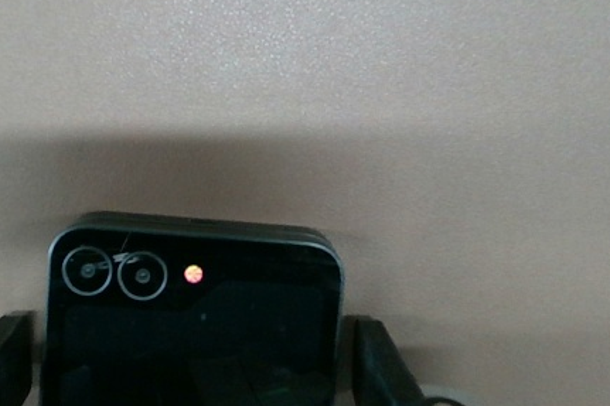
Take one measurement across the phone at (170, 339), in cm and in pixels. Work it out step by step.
Real size ≈ 7.0 cm
Opposite edges: (47, 332), (336, 350)
Size in the image = √((336 - 47)² + (350 - 332)²) = 290 px
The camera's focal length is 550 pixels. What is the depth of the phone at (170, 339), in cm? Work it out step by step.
Depth = focal length × real size / size in the image = 550 × 7.0 / 290 = 13.3 cm
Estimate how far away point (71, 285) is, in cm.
13.0
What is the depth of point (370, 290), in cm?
14.7
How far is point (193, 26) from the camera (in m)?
0.14
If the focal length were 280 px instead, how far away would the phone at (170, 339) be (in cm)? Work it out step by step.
Depth = focal length × real size / size in the image = 280 × 7.0 / 290 = 6.8 cm
